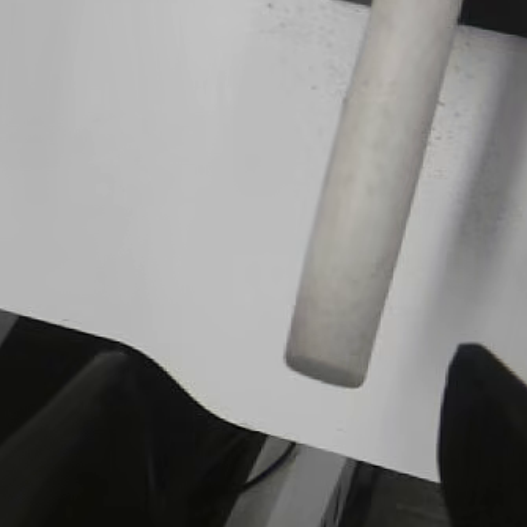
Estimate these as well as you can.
Along where the gripper points, the separation between its tips and the handle is 4.6 centimetres.
For the fingers to line up with the handle, the hand should shift 2.1 centimetres right.
In the gripper frame, the vertical correction needed to align with the handle is 3.9 centimetres up.
